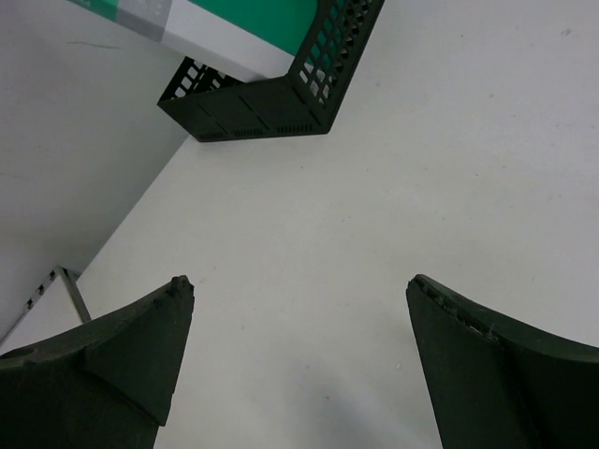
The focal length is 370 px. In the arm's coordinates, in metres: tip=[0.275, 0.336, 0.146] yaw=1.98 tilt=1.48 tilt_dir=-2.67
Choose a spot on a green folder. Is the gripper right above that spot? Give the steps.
Green folder: pixel (282, 22)
Going straight down, the gripper lands at: (418, 369)
Offset right in the picture ≈ -0.044 m
Offset up in the picture ≈ 0.333 m
Picture right, in the arm's axes = (cos(yaw), sin(yaw)) = (cos(1.98), sin(1.98)) = (-0.398, 0.917)
Picture up, in the arm's axes = (-sin(yaw), cos(yaw)) = (-0.917, -0.398)
Move = offset right × picture right + offset up × picture up = -0.044 × (-0.398, 0.917) + 0.333 × (-0.917, -0.398) = (-0.288, -0.173) m
Goal = tip + move = (0.275, 0.336) + (-0.288, -0.173) = (-0.013, 0.163) m
Length of the move = √((-0.288)² + (-0.173)²) = 0.336 m
Lined up (within 0.02 m)? 0.336 ≥ 0.02, so no
